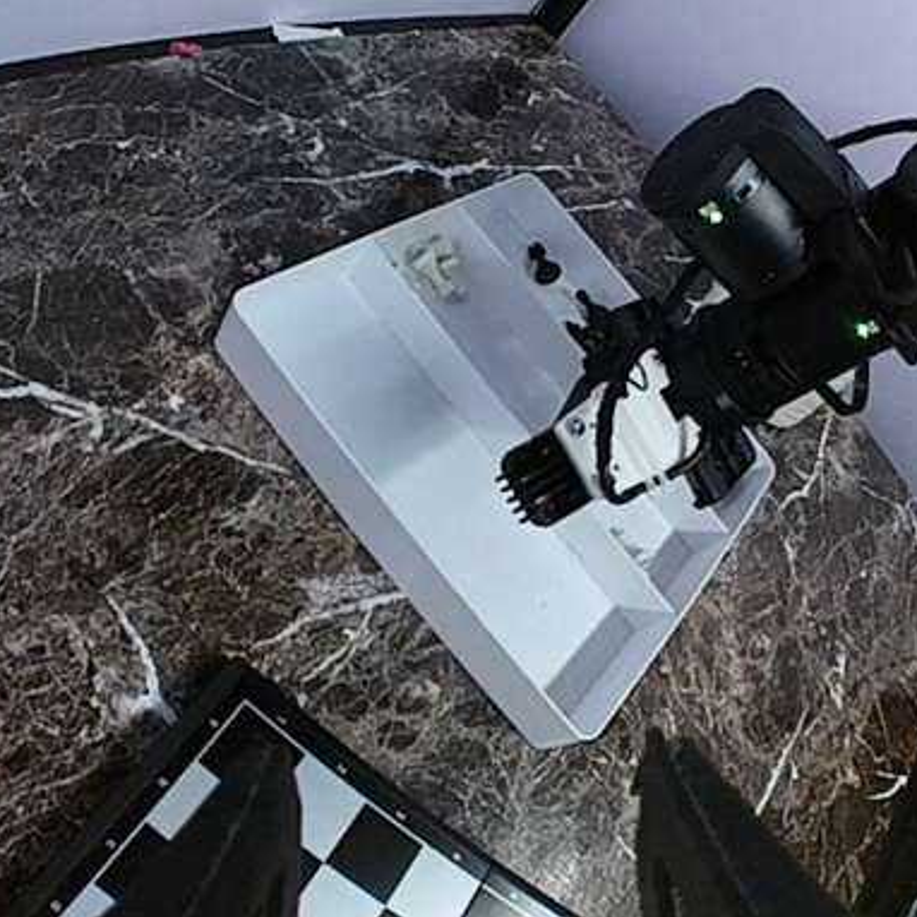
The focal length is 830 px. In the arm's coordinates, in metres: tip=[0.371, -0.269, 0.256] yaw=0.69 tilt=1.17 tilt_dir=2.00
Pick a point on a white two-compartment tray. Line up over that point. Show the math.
White two-compartment tray: at (392, 390)
Where the gripper would land: (140, 844)
Gap right in the picture ≈ 0.094 m
Gap up in the picture ≈ 0.241 m
Picture right, in the arm's axes = (cos(yaw), sin(yaw)) = (cos(0.69), sin(0.69)) = (0.771, 0.637)
Picture up, in the arm's axes = (-sin(yaw), cos(yaw)) = (-0.637, 0.771)
Move = gap right · picture right + gap up · picture up = 0.094 · (0.771, 0.637) + 0.241 · (-0.637, 0.771) = (-0.081, 0.246) m
New position = tip + move = (0.371, -0.269) + (-0.081, 0.246) = (0.290, -0.023) m
Distance to move = √((-0.081)² + 0.246²) = 0.259 m
Lined up to begin with (within 0.02 m)? 0.259 ≥ 0.02, so no
